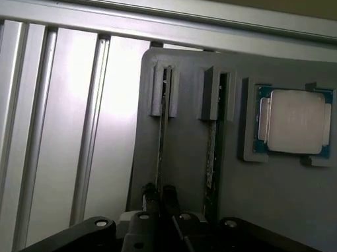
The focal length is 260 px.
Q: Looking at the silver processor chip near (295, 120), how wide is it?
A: 1.7 inches or so.
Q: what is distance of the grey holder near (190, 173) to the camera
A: It's 7.2 inches away.
